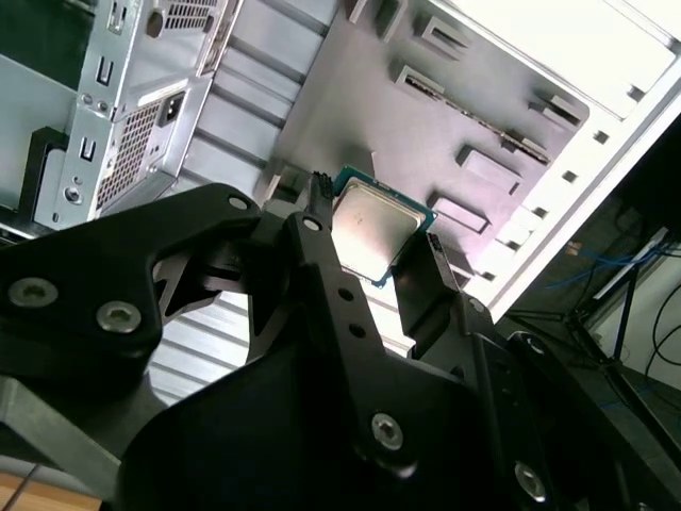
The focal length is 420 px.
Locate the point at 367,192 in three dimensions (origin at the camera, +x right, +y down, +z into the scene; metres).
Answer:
(0.010, -0.021, 0.144)

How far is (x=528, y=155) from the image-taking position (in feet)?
1.101

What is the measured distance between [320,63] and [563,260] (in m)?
1.303

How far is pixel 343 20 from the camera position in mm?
312

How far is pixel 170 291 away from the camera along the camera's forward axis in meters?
0.096

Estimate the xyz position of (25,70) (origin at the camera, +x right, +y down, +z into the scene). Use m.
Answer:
(-0.143, -0.083, 0.189)

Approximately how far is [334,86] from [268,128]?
0.066 meters

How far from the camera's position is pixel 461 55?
11.84 inches

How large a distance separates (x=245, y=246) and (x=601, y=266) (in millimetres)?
1549

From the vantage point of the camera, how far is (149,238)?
0.274 ft

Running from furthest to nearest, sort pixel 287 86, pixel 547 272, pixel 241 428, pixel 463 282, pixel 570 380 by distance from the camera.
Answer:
pixel 547 272
pixel 463 282
pixel 287 86
pixel 570 380
pixel 241 428

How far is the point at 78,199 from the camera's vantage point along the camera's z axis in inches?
8.10

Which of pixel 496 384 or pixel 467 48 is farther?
pixel 467 48

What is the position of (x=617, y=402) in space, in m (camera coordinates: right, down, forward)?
(1.152, 0.621, 1.725)

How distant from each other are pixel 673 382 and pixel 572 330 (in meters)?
0.503

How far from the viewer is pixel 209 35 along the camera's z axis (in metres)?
0.266

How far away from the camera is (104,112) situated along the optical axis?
184 mm

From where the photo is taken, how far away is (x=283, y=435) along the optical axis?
0.063 metres

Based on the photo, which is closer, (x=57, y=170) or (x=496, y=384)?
(x=496, y=384)

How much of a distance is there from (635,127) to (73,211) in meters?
0.420

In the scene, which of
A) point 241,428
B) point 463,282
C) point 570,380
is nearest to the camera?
point 241,428

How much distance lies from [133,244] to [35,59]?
31.1 centimetres

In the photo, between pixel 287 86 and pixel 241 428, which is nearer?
pixel 241 428
